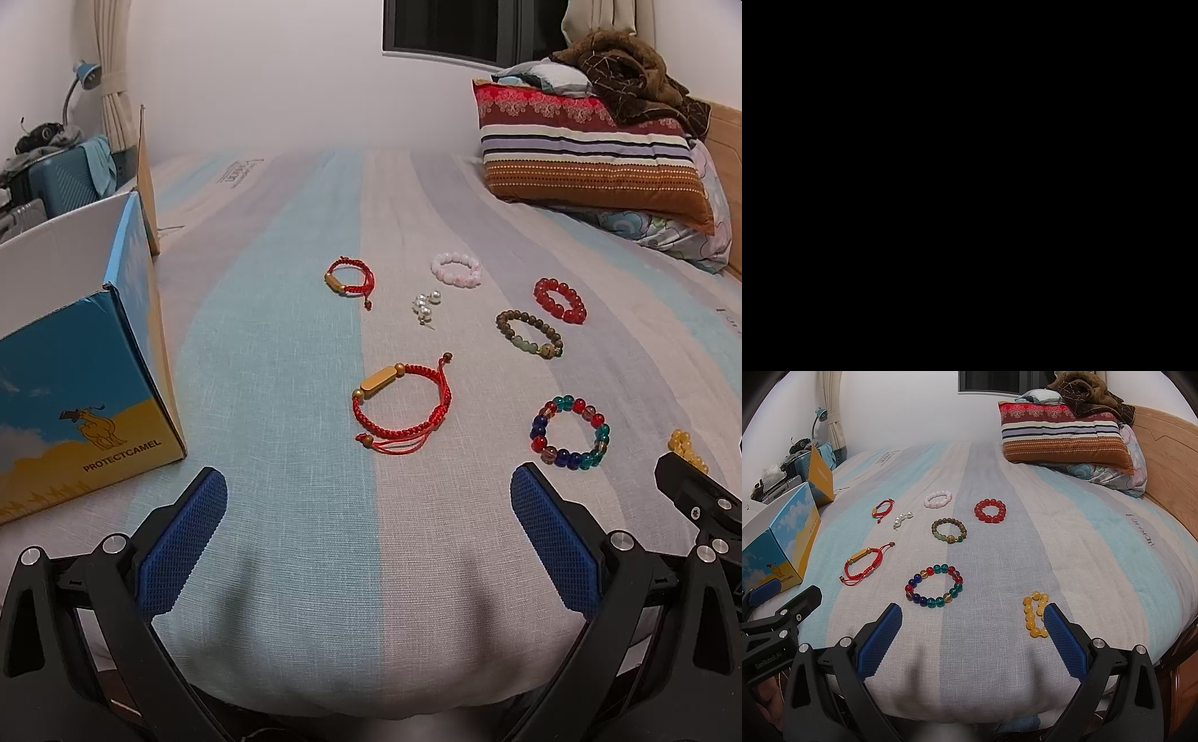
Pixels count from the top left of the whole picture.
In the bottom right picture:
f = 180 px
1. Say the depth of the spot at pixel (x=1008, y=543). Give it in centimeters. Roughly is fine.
I'd say 26 centimeters.
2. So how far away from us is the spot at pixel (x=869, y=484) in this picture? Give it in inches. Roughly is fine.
Maybe 21 inches.
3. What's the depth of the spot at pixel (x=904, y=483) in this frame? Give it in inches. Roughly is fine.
Looks like 20 inches.
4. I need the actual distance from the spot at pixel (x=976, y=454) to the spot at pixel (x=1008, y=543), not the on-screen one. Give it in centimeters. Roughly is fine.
About 78 centimeters apart.
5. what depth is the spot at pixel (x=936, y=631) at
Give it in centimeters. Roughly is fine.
Maybe 16 centimeters.
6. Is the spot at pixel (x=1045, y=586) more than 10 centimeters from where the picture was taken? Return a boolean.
True
